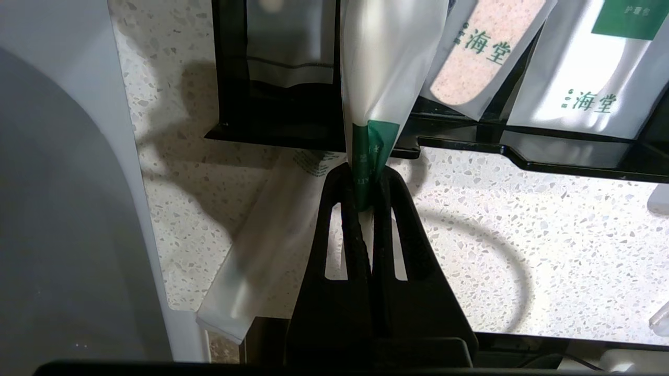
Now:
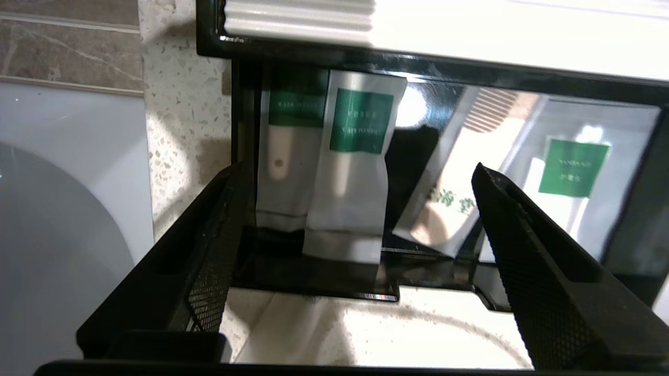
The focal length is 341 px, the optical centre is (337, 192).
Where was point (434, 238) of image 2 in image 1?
[457, 97]
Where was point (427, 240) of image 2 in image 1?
[449, 99]
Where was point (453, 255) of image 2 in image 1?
[478, 118]
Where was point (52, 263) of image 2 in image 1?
[41, 179]
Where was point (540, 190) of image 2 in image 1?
[594, 30]
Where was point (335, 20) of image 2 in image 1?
out of view
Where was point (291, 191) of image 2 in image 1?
[288, 31]
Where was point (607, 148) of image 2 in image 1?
out of view
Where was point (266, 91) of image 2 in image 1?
out of view
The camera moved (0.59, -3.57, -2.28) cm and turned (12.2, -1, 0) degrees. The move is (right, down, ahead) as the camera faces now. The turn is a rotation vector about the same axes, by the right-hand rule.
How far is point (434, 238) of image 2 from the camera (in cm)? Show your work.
Same point in image 1: (457, 97)
Lens distortion: small
Corrected for the turn = (457, 97) rotated by (-12.2, 1, 0) degrees = (459, 172)
Shift in y = 172 - 238 = -66 px
Pixels from centre = 172 - 192 = -20 px
Depth = (focal length · move down - pixels from centre · move ahead) / shift = (341 · (-3.57) - (-20) · (-2.28)) / (-66) = (-1217.37 - 45.6) / (-66) = -1262.97 / (-66) = 19.1 cm
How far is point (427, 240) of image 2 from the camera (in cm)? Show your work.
Same point in image 1: (449, 99)
Lens distortion: small
Corrected for the turn = (449, 99) rotated by (-12.2, 1, 0) degrees = (452, 173)
Shift in y = 173 - 240 = -67 px
Pixels from centre = 173 - 192 = -19 px
Depth = (focal length · move down - pixels from centre · move ahead) / shift = (341 · (-3.57) - (-19) · (-2.28)) / (-67) = (-1217.37 - 43.32) / (-67) = -1260.69 / (-67) = 18.8 cm
